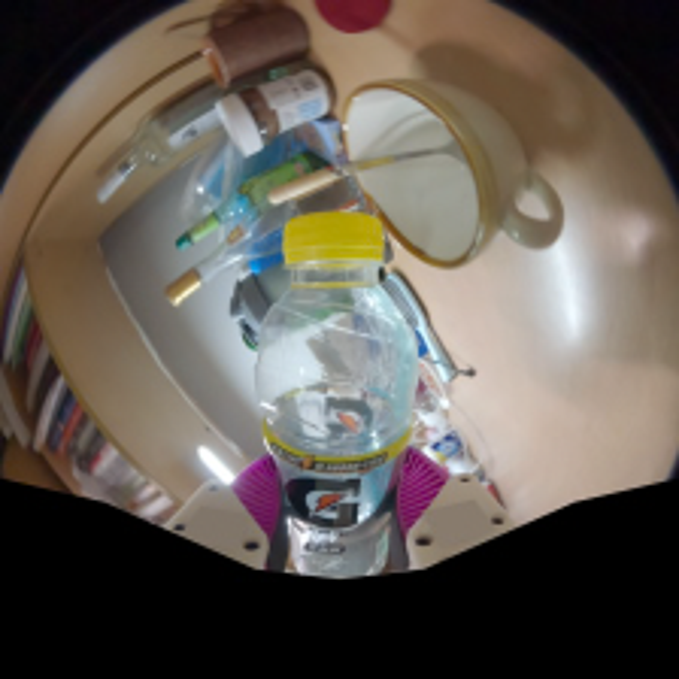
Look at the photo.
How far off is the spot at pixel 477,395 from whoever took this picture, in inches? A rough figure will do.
about 13 inches
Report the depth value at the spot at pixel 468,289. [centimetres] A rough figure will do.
about 23 centimetres
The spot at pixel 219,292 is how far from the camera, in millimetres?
about 554 millimetres
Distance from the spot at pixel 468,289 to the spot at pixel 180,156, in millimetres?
about 607 millimetres
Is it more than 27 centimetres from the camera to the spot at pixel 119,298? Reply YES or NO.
YES
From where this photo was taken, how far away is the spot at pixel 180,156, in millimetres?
about 383 millimetres
